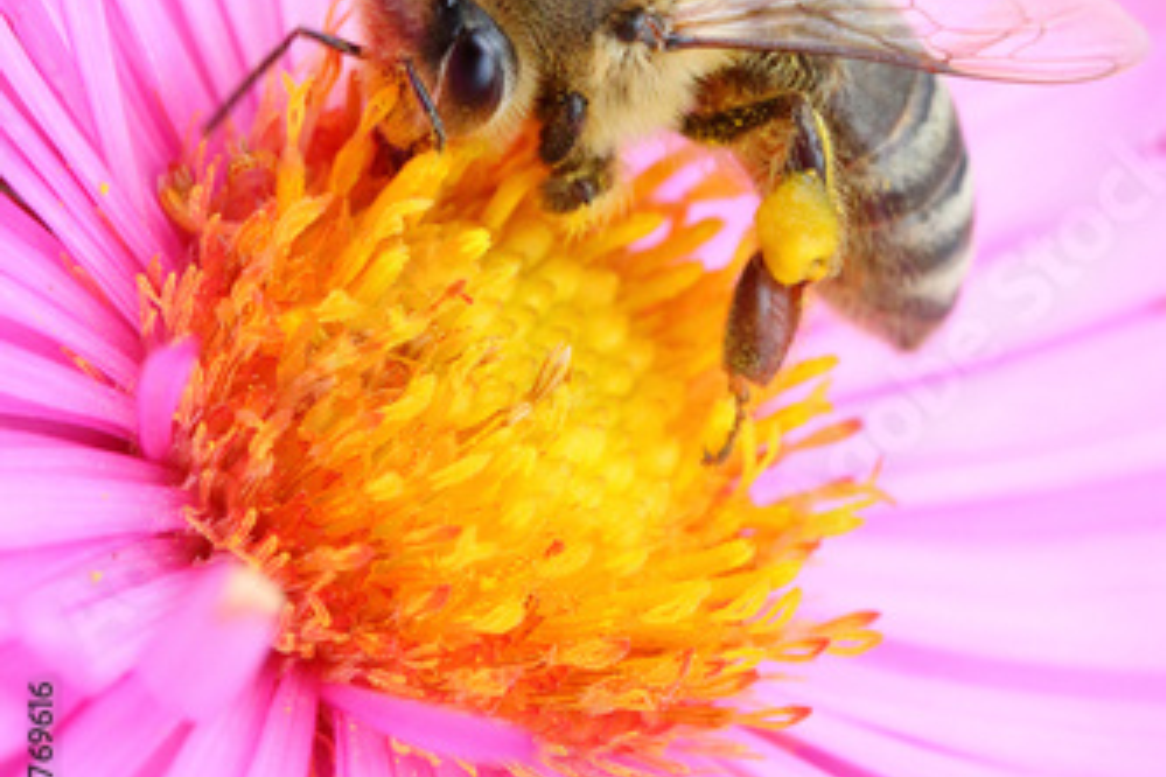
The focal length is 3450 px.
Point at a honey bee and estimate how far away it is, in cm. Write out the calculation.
Position in the image: (747, 43)
Endpoints: (299, 29), (1125, 64)
Size in pixels = sqrt((1125 - 299)^2 + (64 - 29)^2) = 827 px
Physical size ≈ 1.4 cm
Depth = focal length * physical size / size in pixels = 3450 * 1.4 / 827 = 5.8 cm
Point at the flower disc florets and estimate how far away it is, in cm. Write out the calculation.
Position in the image: (484, 439)
Endpoints: (176, 173), (793, 719)
Size in pixels = sqrt((793 - 176)^2 + (719 - 173)^2) = 824 px
Physical size ≈ 1.4 cm
Depth = focal length * physical size / size in pixels = 3450 * 1.4 / 824 = 5.9 cm
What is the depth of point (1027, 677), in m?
0.065
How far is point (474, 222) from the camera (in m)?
0.061
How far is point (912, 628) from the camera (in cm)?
6.5
